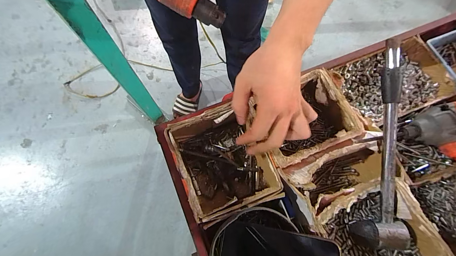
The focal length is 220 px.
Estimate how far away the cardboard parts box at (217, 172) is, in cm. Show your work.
Edges: (203, 112), (241, 209)
Actual size across the line of sight ≈ 16.4 cm
Size in the image = √((241 - 203)² + (209 - 112)²) = 104 px
Distance = focal length · actual size / size in the image = 220 · 16.4 / 104 = 34.7 cm
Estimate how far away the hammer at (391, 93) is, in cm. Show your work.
Edges: (388, 39), (400, 250)
Actual size across the line of sight ≈ 30.1 cm
Size in the image = √((400 - 388)² + (250 - 39)²) = 211 px
Distance = focal length · actual size / size in the image = 220 · 30.1 / 211 = 31.4 cm
